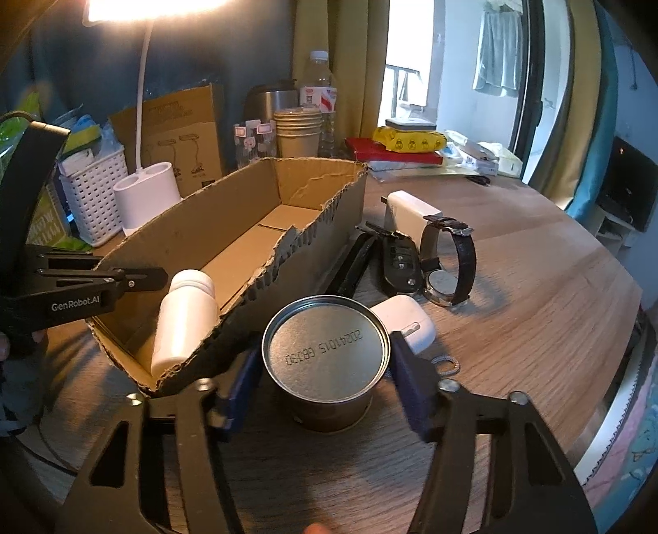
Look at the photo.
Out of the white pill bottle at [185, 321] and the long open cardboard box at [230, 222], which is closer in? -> The white pill bottle is in front.
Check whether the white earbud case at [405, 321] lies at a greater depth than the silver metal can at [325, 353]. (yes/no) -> Yes.
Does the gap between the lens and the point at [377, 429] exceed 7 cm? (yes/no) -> Yes.
